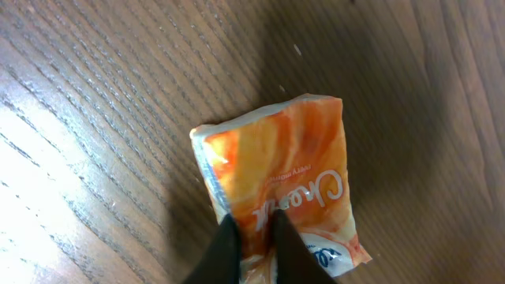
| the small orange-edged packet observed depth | 8.8 centimeters |
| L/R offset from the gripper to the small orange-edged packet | right by 0.7 centimeters |
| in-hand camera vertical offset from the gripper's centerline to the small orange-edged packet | up by 3.0 centimeters |
